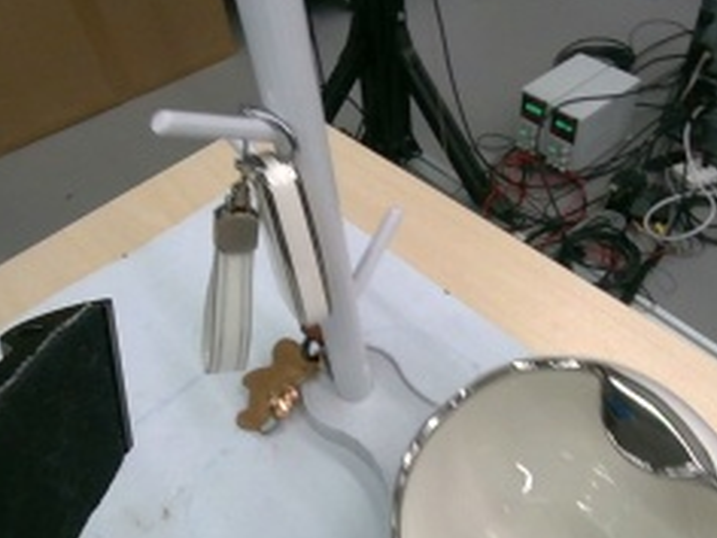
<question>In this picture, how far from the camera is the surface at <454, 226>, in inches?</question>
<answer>approximately 19.3 in</answer>
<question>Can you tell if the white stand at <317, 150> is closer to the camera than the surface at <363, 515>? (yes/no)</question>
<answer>yes</answer>
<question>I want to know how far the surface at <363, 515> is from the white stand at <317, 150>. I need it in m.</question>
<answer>approximately 0.189 m</answer>
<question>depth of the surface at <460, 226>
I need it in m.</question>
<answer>approximately 0.491 m</answer>
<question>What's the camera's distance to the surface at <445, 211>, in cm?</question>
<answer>approximately 50.3 cm</answer>
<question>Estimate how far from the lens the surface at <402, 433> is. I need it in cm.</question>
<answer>approximately 34.3 cm</answer>
